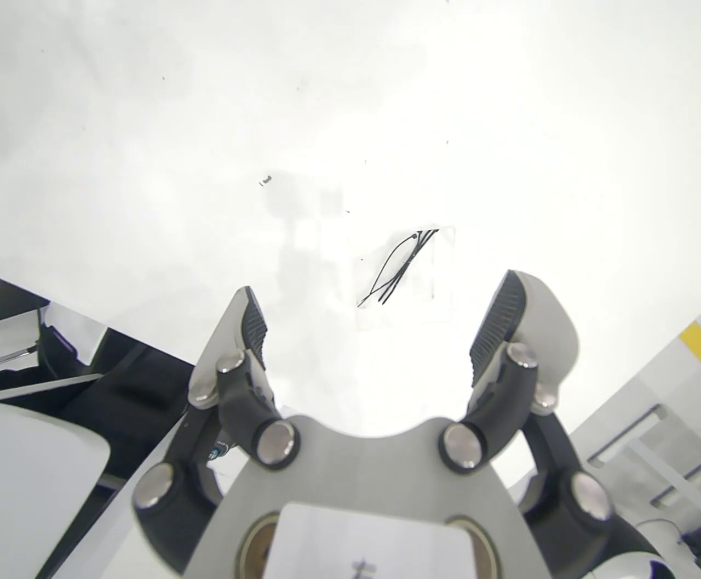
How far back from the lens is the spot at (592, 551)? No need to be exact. 2in
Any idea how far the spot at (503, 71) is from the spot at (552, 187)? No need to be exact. 5in
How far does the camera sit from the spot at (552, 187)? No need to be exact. 10in
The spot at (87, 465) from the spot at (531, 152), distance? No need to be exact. 20in
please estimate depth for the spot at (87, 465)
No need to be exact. 9in
